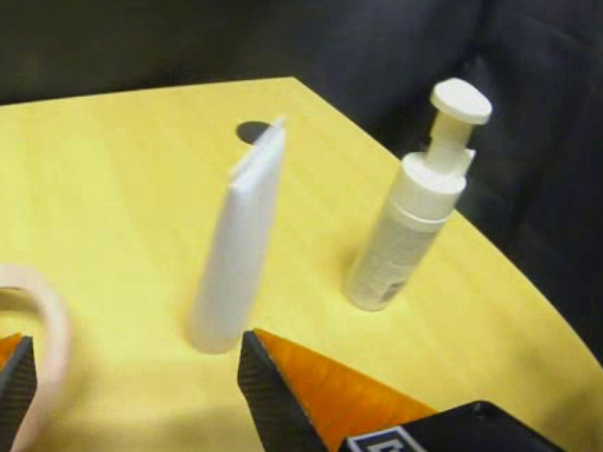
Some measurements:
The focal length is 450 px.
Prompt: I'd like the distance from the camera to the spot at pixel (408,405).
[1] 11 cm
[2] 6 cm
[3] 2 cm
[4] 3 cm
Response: 1

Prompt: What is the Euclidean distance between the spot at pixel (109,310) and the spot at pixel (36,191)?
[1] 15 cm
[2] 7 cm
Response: 1

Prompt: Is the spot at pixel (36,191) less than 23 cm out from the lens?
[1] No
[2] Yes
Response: 1

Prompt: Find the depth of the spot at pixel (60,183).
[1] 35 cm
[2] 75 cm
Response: 1

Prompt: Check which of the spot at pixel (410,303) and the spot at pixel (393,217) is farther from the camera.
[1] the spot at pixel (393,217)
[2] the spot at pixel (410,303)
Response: 2

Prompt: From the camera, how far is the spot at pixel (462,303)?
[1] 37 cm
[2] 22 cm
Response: 1

